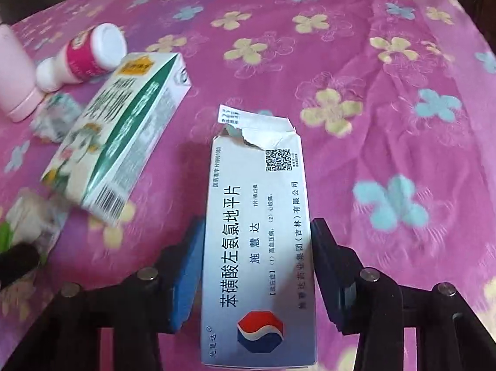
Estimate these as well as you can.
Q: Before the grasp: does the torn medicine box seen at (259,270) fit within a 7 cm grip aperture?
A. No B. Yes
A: B
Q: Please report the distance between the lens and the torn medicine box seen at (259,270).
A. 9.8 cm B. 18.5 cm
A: A
